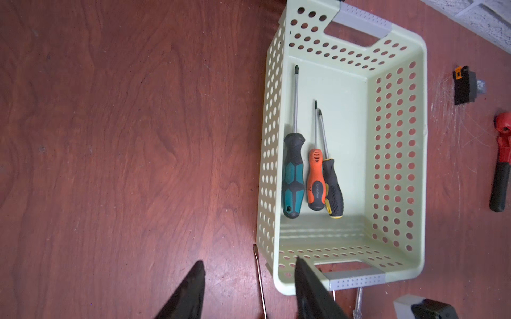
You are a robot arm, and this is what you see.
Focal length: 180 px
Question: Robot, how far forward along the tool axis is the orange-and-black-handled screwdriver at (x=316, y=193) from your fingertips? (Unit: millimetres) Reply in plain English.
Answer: I'd say 146 millimeters.

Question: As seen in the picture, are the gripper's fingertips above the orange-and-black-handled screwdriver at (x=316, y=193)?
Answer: No.

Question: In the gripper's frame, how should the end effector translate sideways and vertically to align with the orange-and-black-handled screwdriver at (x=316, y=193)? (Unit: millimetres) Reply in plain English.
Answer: You'd move 91 millimeters right and 65 millimeters down.

